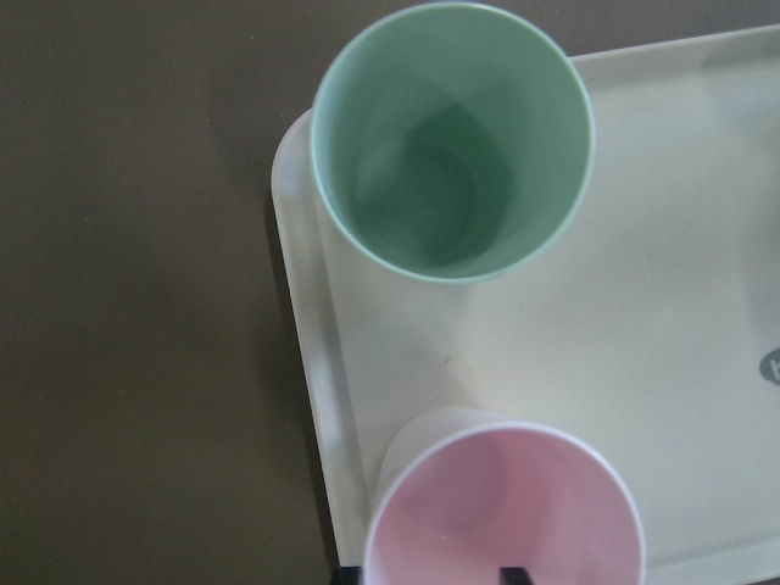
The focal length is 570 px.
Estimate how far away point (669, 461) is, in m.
0.240
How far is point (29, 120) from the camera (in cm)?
22.9
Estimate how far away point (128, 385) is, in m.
0.228
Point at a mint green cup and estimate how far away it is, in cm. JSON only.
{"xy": [451, 140], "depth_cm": 22.6}
